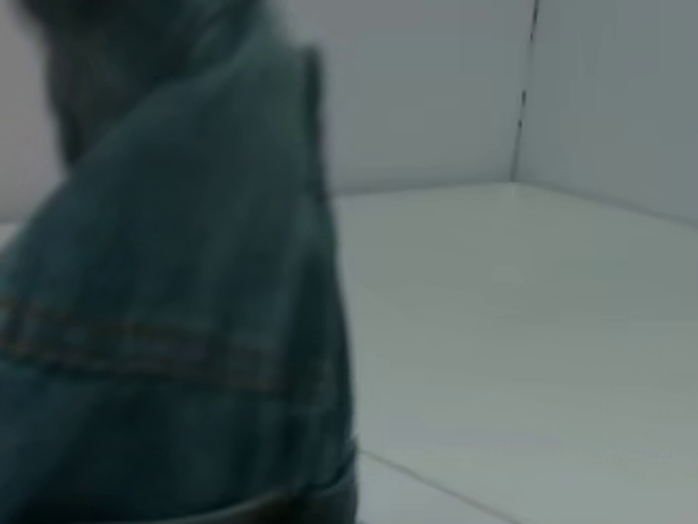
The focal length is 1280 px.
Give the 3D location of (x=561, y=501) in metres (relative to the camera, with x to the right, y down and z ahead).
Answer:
(0.082, 0.093, 0.488)

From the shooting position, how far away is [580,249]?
95.8cm

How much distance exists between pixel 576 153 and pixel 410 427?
2.023 ft

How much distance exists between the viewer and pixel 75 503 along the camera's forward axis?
12.80 inches

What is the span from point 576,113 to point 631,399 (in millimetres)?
540

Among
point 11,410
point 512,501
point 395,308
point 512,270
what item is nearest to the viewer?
point 11,410

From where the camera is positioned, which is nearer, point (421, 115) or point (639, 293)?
point (639, 293)

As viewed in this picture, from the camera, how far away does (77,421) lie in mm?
323

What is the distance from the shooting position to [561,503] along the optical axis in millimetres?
486

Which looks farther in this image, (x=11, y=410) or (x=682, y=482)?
(x=682, y=482)

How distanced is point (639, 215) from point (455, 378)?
519 millimetres

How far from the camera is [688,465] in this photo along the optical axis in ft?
1.76

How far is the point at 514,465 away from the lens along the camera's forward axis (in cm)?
51.9

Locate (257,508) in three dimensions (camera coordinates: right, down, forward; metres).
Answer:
(-0.025, 0.066, 0.347)

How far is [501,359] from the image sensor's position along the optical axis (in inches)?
26.18

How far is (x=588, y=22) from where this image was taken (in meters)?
1.10

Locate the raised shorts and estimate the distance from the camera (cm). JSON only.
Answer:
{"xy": [151, 444], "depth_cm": 33.3}

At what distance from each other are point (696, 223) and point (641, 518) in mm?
611
